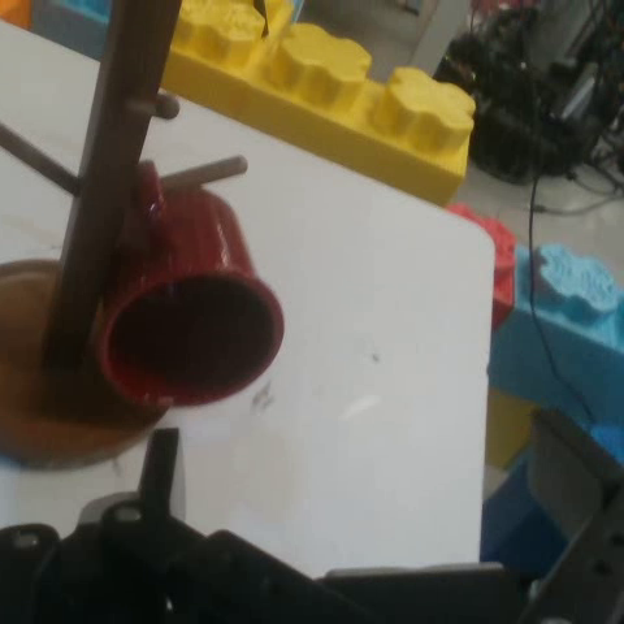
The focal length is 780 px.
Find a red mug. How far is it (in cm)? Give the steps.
Pixel: (191, 321)
Endpoints: (168, 405), (224, 201)
Apparent size = sqrt((224 - 168)^2 + (405 - 201)^2) = 212 px
Real size: about 12.0 cm
Depth = focal length * real size / apparent size = 780 * 12.0 / 212 = 44.2 cm
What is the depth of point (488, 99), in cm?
191.5
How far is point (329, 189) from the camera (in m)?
0.701
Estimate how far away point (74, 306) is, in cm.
42.4
